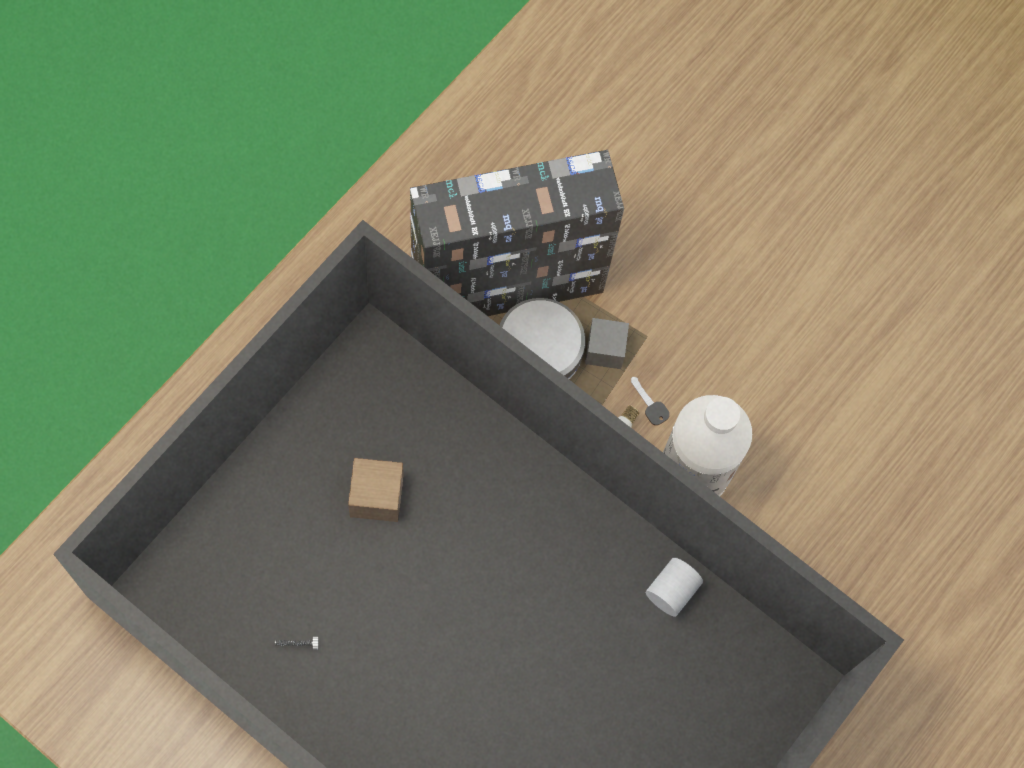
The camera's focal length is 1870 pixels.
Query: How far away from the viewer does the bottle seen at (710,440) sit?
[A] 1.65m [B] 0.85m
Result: A
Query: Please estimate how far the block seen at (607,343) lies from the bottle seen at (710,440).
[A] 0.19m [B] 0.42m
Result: A
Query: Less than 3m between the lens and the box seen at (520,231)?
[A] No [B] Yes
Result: B
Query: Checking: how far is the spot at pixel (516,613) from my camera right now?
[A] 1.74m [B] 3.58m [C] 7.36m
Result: A
